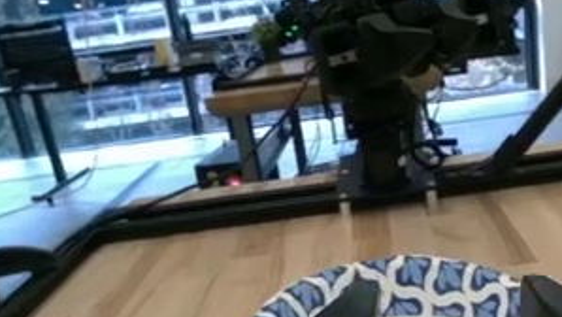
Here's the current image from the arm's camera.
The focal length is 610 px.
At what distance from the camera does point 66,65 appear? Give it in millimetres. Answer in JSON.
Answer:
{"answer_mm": 4530}
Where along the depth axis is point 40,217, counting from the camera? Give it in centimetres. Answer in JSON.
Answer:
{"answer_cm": 411.8}
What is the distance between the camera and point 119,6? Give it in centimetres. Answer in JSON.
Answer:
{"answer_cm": 461.3}
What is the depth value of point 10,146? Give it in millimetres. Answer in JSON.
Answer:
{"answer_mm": 5036}
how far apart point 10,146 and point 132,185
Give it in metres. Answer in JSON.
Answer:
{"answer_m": 1.209}
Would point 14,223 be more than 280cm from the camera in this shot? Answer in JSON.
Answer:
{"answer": true}
